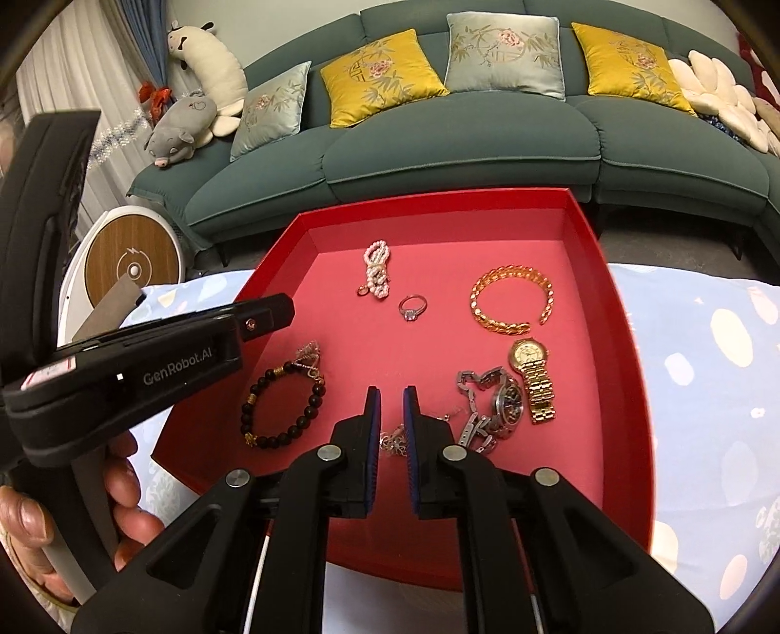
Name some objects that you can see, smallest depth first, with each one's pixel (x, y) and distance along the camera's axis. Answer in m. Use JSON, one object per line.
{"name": "gold wristwatch", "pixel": [528, 357], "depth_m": 0.153}
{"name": "black bead bracelet", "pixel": [295, 431], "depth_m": 0.164}
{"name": "gold bracelet", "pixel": [530, 274], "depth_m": 0.197}
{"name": "silver ring", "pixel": [410, 315], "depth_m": 0.205}
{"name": "red tray", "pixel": [383, 287], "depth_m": 0.230}
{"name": "light green cushion", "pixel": [492, 138], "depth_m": 0.553}
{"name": "light green cushion", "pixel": [286, 176], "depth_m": 0.760}
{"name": "yellow cushion", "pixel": [393, 70], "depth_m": 0.777}
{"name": "gray plush toy", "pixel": [184, 128], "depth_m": 0.835}
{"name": "light green cushion", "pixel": [272, 110], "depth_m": 0.936}

